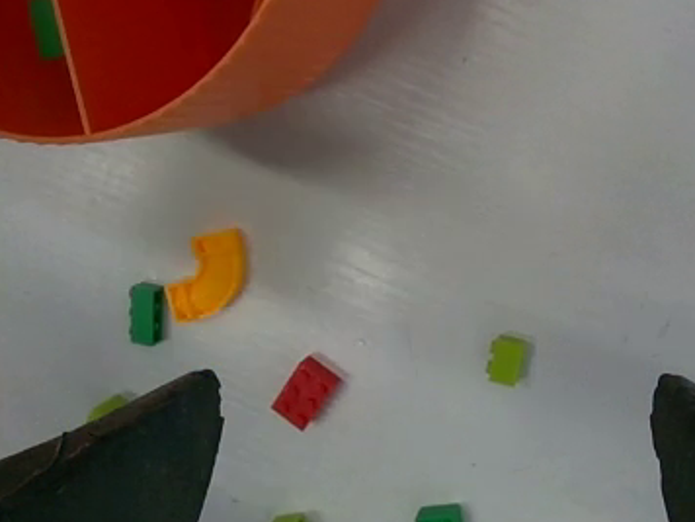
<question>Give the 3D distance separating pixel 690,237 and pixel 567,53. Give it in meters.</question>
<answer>~0.073 meters.</answer>
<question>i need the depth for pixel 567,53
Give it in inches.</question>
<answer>~9.6 inches.</answer>
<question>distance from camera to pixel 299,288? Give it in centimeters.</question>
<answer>~29.6 centimeters.</answer>
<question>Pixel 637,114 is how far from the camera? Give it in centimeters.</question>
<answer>~24.0 centimeters.</answer>
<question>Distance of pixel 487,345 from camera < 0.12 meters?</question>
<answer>No.</answer>
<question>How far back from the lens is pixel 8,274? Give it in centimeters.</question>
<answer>~34.2 centimeters.</answer>
